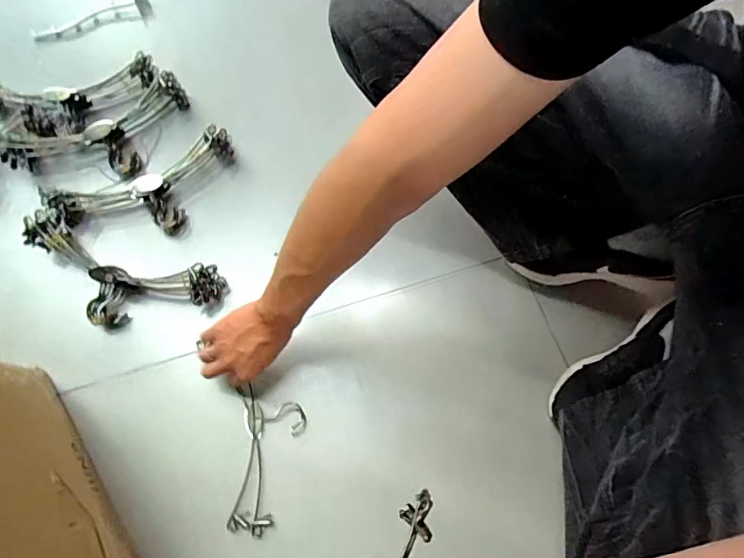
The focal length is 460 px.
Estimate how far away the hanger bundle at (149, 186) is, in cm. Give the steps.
Edges: (57, 221), (236, 151)
Physical size ≈ 30.5 cm
Apparent size = √((236 − 57)² + (221 − 151)²) = 192 px
Distance from the camera = focal length × physical size / apparent size = 460 × 30.5 / 192 = 73.1 cm
